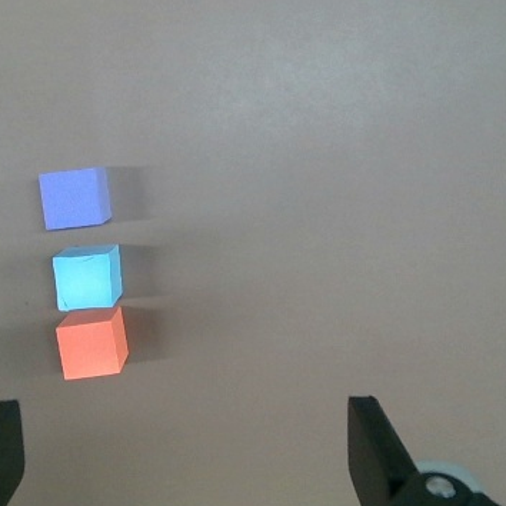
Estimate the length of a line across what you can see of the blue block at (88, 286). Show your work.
Actual size ≈ 6.6 cm
Edges: (85, 248), (90, 308)
Size in pixels = √((90 − 85)² + (308 − 248)²) = 60 px
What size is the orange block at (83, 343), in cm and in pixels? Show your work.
Actual size ≈ 7.1 cm
Edges: (59, 347), (125, 338)
Size in pixels = √((125 − 59)² + (347 − 338)²) = 67 px
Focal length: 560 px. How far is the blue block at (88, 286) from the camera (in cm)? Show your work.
Distance from the camera = focal length × actual size / size in pixels = 560 × 6.6 / 60 = 61.6 cm
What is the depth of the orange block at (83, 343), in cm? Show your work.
Distance from the camera = focal length × actual size / size in pixels = 560 × 7.1 / 67 = 59.3 cm
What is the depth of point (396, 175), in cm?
64.2
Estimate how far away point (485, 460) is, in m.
0.686
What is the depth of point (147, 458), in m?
0.686
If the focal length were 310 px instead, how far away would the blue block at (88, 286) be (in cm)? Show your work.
Distance from the camera = focal length × actual size / size in pixels = 310 × 6.6 / 60 = 34.1 cm
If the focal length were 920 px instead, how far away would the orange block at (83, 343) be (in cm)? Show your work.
Distance from the camera = focal length × actual size / size in pixels = 920 × 7.1 / 67 = 97.5 cm
